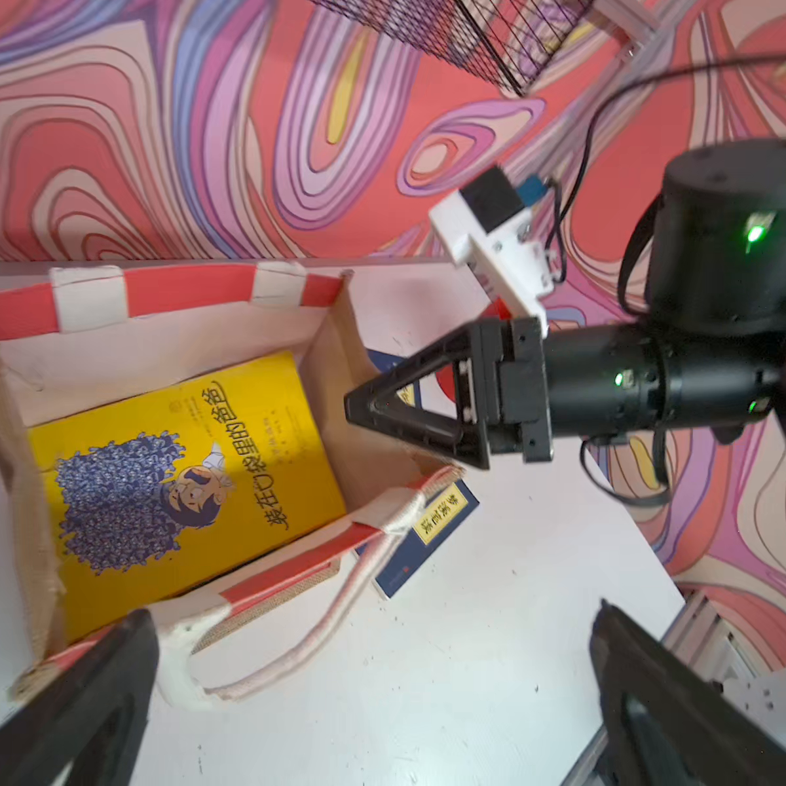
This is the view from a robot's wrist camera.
**Compute the distance between the fingertips and the yellow book. Give it in cm. Just the number.**
29.2

**Compared with the jaws, is the bag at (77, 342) on the left or the right?**
left

**Still short of the bag after the jaws advance 10 centimeters straight ahead?**
Yes

